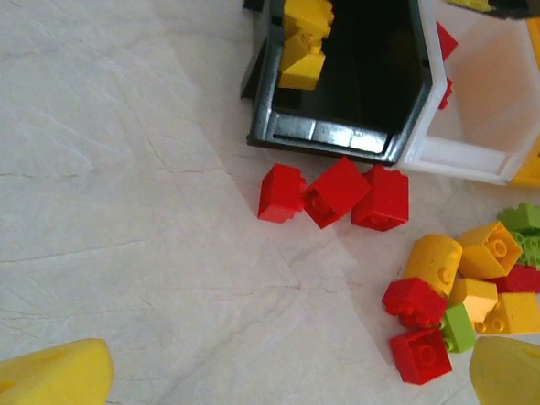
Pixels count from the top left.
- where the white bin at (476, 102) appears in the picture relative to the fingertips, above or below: above
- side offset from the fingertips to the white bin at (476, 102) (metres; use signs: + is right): +0.19
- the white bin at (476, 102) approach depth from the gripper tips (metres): 0.30
